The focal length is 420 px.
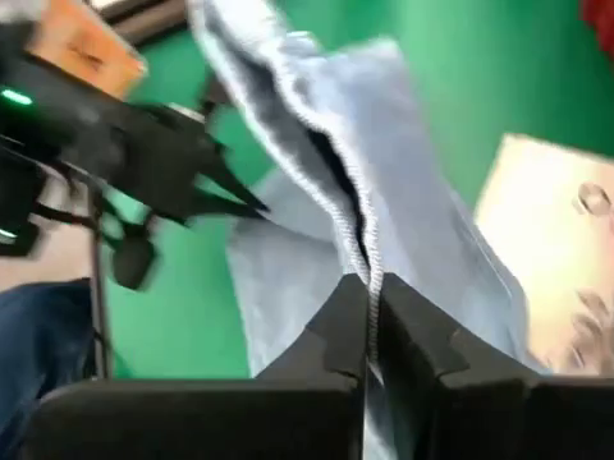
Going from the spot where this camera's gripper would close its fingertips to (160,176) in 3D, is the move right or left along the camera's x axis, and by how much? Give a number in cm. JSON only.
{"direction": "left", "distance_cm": 11.0}

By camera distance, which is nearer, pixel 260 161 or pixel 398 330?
pixel 398 330

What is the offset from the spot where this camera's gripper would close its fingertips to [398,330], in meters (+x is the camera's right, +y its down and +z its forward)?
(0.002, 0.000, -0.030)

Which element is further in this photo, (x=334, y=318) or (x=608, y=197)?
(x=608, y=197)

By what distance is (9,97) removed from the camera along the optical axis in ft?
0.81

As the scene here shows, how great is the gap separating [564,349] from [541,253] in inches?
3.00

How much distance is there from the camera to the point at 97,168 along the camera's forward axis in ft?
0.90

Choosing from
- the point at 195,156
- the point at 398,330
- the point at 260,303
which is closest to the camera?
the point at 398,330

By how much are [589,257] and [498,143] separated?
0.12 m

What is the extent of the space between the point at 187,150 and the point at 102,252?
263mm

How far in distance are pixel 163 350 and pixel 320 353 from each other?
1.286 ft

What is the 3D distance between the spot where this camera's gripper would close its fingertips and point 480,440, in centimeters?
6.2

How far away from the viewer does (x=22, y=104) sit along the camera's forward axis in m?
0.25

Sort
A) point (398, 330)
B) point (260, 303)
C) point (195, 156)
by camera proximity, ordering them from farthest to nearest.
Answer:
1. point (260, 303)
2. point (195, 156)
3. point (398, 330)

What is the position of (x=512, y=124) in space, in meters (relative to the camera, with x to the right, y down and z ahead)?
(0.186, -0.095, 0.364)

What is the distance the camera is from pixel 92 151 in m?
0.27

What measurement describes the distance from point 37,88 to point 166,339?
0.25 m

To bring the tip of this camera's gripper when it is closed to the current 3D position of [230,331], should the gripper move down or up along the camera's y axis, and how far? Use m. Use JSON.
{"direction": "down", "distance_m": 0.078}

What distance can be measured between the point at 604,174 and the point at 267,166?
0.30 m

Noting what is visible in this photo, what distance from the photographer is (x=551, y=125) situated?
0.35m

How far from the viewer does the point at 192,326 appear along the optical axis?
413mm

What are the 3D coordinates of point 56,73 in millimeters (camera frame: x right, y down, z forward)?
(-156, -98, 265)

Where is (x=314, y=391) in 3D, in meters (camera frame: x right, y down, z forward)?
(0.001, 0.014, 0.035)

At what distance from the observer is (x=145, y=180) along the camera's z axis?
0.903 feet

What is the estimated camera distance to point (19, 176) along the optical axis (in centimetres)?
26.3

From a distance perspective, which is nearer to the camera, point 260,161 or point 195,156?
point 195,156

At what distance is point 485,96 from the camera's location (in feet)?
1.24
